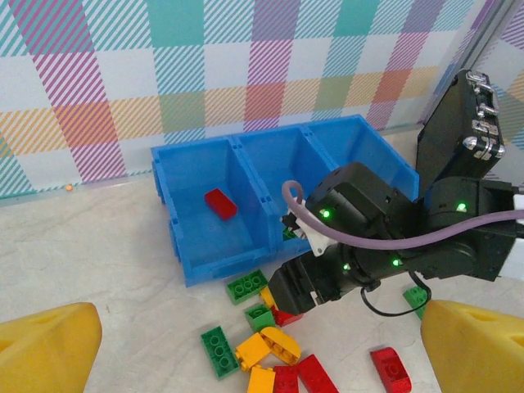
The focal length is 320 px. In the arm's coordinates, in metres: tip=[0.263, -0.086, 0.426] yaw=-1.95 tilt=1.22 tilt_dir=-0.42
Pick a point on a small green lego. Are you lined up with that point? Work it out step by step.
Small green lego: pixel (224, 362)
Where the gripper would land if lowered vertically: below the image
Gap right in the image ≈ -0.002 m
Gap up in the image ≈ 0.104 m
Image right, in the arm's axes = (cos(yaw), sin(yaw)) = (cos(-1.95), sin(-1.95)) = (-0.370, -0.929)
Image up, in the arm's axes = (-sin(yaw), cos(yaw)) = (0.929, -0.370)
Move = gap right × image right + gap up × image up = -0.002 × (-0.370, -0.929) + 0.104 × (0.929, -0.370) = (0.097, -0.037) m
Target = tip + move = (0.263, -0.086) + (0.097, -0.037) = (0.360, -0.123) m
Length of the move = √(0.097² + (-0.037)²) = 0.104 m
Lined up (within 0.02 m)? 0.104 ≥ 0.02, so no
